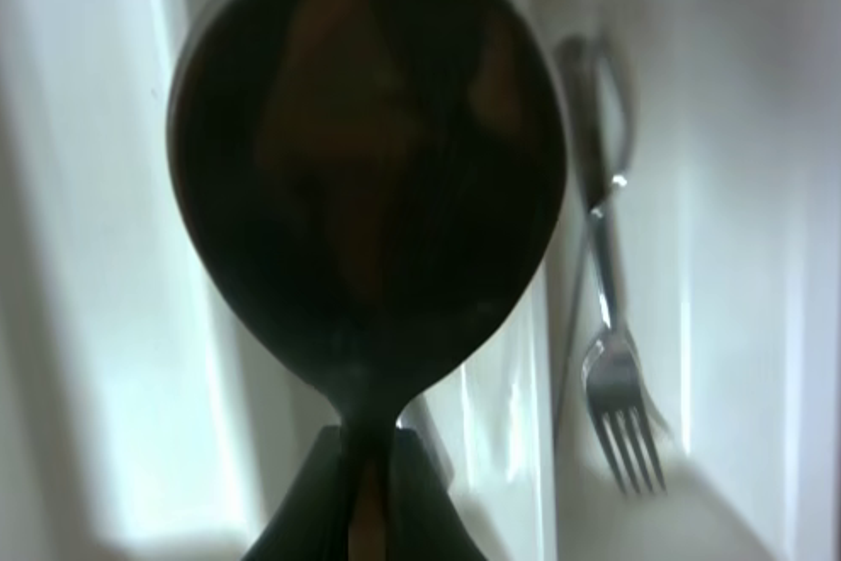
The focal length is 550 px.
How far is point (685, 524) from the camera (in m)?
0.239
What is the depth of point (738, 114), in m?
0.206
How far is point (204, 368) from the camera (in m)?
0.220
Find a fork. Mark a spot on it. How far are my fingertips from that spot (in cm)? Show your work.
Where the fingertips would meet: pixel (362, 455), depth ≈ 9.5 cm
Fork: pixel (615, 393), depth ≈ 24.3 cm
Ahead = object depth − fingertip depth = 24.3 − 9.5 = 14.8 cm
Right of the fingertips ≈ 11.2 cm
Down from the fingertips ≈ 2.7 cm
Straight-line distance = √(ahead² + right² + down²) = √(14.8² + 11.2² + 2.7²) = 18.8 cm
